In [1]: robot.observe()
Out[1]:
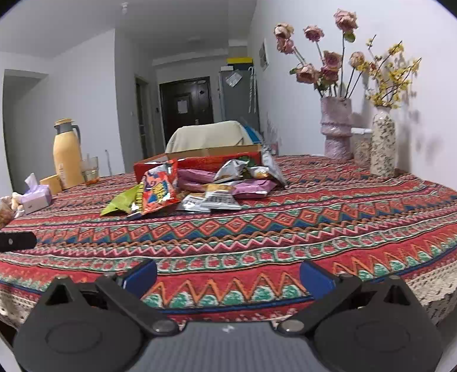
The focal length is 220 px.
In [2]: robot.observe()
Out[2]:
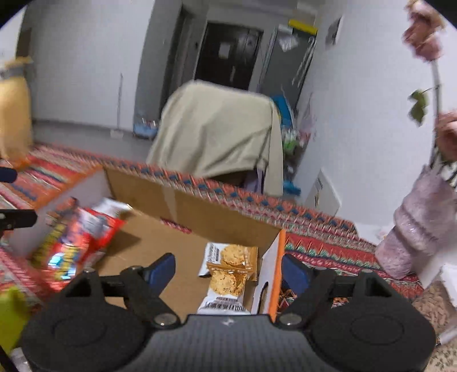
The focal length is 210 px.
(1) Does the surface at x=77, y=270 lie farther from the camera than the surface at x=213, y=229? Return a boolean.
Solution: False
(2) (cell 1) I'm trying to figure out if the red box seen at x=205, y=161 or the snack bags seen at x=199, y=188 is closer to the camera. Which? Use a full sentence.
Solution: Of the red box seen at x=205, y=161 and the snack bags seen at x=199, y=188, nearest the camera position is the snack bags.
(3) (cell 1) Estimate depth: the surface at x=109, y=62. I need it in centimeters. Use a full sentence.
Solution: The distance between the lens and the surface at x=109, y=62 is 240.3 cm.
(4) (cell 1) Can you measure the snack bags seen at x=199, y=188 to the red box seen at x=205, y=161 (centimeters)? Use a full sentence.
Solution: distance from the snack bags seen at x=199, y=188 to the red box seen at x=205, y=161 is roughly 9.5 cm
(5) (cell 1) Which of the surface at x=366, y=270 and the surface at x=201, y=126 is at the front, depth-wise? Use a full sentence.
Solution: Between the surface at x=366, y=270 and the surface at x=201, y=126, the one closer to the camera is the surface at x=366, y=270.
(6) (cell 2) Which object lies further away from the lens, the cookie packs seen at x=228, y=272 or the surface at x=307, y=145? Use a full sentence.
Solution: Between the cookie packs seen at x=228, y=272 and the surface at x=307, y=145, the greater distance from the camera belongs to the surface at x=307, y=145.
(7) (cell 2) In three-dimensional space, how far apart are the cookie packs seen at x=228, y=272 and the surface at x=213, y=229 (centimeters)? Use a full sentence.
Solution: From the cookie packs seen at x=228, y=272 to the surface at x=213, y=229 it is 8.3 cm.
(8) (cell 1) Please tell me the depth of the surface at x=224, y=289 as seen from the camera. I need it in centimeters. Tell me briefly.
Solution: The surface at x=224, y=289 is at a depth of 17.0 cm.
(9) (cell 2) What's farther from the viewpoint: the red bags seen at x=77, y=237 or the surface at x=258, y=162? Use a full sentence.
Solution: When the red bags seen at x=77, y=237 and the surface at x=258, y=162 are compared by camera distance, the farther is the surface at x=258, y=162.
